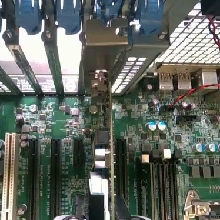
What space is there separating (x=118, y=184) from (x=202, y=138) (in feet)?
0.313

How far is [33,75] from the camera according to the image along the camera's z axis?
6.66 inches

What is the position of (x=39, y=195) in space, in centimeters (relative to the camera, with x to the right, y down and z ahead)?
(-6.5, 7.9, 20.5)

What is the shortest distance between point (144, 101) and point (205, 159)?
0.081 m

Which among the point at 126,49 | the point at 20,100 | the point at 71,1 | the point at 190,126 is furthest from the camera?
the point at 190,126

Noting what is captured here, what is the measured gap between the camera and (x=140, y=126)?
0.233 meters

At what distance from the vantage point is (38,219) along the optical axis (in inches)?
7.90

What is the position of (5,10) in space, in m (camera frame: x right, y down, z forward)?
(-0.054, -0.051, 0.114)

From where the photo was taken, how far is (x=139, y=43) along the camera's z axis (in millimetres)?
128

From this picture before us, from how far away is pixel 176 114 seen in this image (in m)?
0.240

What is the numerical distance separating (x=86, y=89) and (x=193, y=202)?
14.6 centimetres

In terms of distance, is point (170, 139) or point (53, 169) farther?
point (170, 139)

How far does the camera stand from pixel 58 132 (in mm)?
219

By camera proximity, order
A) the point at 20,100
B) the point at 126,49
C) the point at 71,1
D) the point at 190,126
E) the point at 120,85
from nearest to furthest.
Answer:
the point at 71,1 → the point at 126,49 → the point at 120,85 → the point at 20,100 → the point at 190,126

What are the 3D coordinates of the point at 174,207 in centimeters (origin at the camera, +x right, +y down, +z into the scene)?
(6.0, 9.1, 22.1)

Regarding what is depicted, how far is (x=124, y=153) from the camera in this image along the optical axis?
0.216 metres

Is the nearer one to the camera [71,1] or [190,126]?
[71,1]

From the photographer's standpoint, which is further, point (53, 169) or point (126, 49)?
point (53, 169)

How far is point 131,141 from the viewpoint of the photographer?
229 mm

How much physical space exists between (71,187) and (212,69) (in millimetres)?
169

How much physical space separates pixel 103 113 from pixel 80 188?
7.4 cm

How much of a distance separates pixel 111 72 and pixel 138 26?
45mm

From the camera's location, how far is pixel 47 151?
21.4cm
